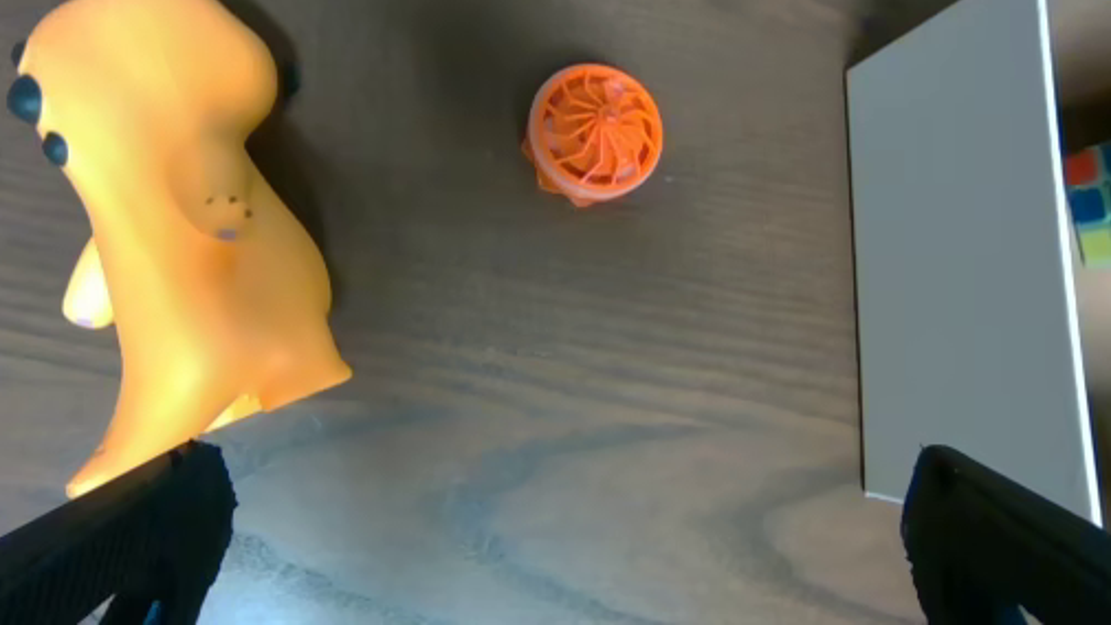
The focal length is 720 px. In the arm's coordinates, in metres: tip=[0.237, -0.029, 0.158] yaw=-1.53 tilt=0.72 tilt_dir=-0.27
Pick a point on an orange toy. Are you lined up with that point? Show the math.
Orange toy: pixel (592, 141)
Where the gripper would land, going straight down: (430, 422)
Gap right in the image ~ 0.051 m
Gap up in the image ~ 0.101 m
Image right, in the arm's axes = (cos(yaw), sin(yaw)) = (cos(-1.53), sin(-1.53)) = (0.041, -0.999)
Image up, in the arm's axes = (-sin(yaw), cos(yaw)) = (0.999, 0.041)
Move = gap right * image right + gap up * image up = 0.051 * (0.041, -0.999) + 0.101 * (0.999, 0.041) = (0.103, -0.047) m
Goal = tip + move = (0.237, -0.029) + (0.103, -0.047) = (0.340, -0.076) m
Length of the move = sqrt(0.103**2 + (-0.047)**2) = 0.113 m
Lined up (within 0.02 m)? 0.113 >= 0.02, so no
